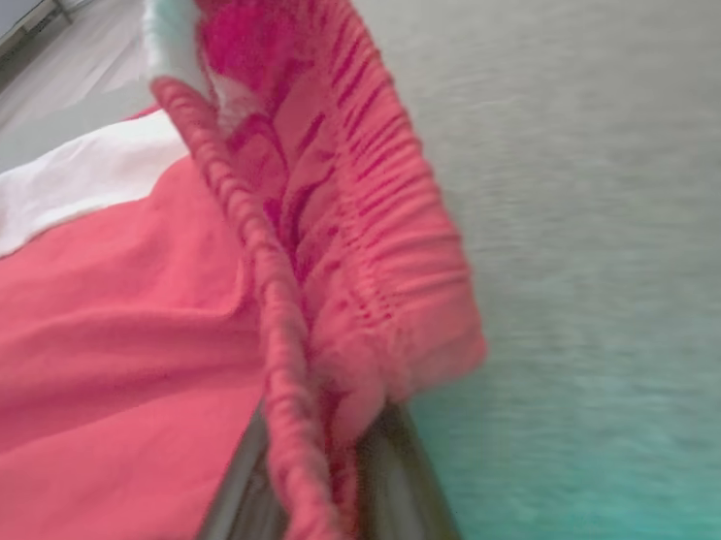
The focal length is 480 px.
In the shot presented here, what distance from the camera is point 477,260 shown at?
0.112m

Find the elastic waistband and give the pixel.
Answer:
(344, 231)

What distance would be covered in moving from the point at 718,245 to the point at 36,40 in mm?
3315

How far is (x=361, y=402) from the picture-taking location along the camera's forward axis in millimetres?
77

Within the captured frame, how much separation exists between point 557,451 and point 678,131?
0.277 ft

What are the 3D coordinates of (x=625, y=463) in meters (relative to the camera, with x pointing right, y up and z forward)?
(0.043, -0.032, 0.078)

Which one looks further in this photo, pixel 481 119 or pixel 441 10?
pixel 441 10

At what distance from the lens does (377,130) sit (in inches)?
3.80

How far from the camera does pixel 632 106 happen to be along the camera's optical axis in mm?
130

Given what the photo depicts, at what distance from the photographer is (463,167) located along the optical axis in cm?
13.3

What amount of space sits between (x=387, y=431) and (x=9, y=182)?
169mm

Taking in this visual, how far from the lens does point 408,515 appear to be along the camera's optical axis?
0.198ft

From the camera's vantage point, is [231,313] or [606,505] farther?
[231,313]

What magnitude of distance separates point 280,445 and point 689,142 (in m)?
0.114

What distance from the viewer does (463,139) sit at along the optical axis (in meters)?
0.141

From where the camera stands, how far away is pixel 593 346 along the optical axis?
0.092m

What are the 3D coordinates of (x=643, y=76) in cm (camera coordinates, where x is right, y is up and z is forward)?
(7.6, 5.2, 13.6)

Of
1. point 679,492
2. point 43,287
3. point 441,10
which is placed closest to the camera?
point 679,492
